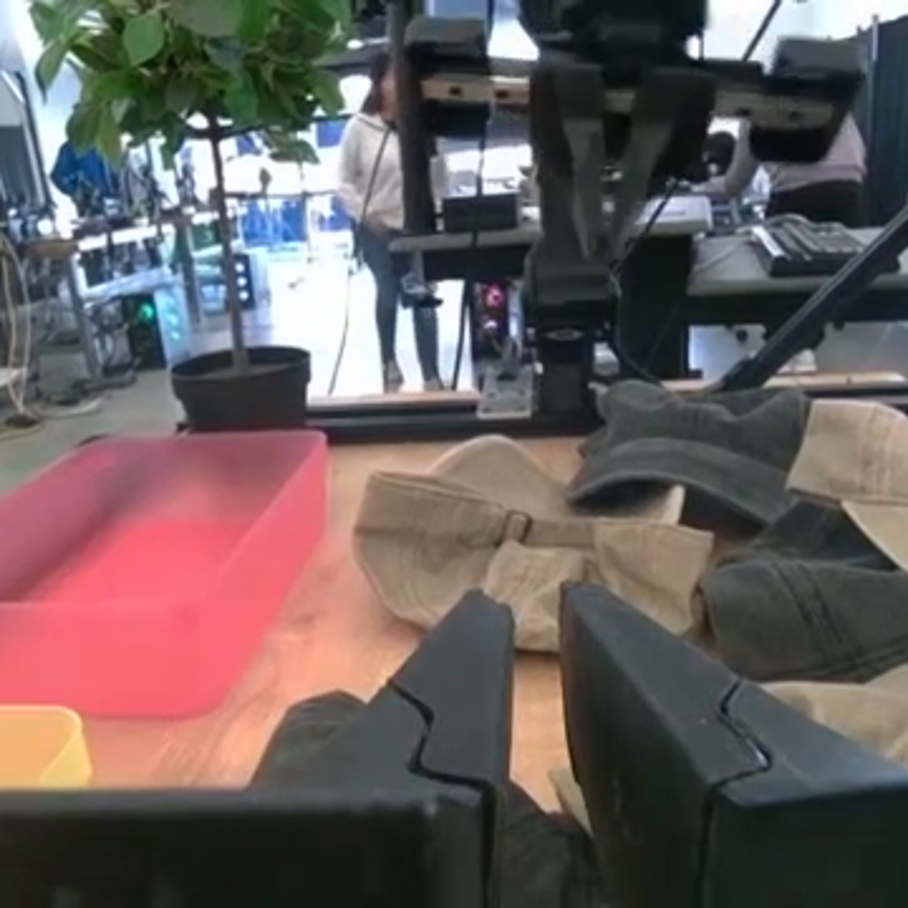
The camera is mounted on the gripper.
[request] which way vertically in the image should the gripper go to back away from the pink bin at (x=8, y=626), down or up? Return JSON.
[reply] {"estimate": "up"}
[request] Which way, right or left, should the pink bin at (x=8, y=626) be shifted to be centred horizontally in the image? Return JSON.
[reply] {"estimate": "right"}
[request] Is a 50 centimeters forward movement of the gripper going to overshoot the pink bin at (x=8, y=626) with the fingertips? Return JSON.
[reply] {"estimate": true}
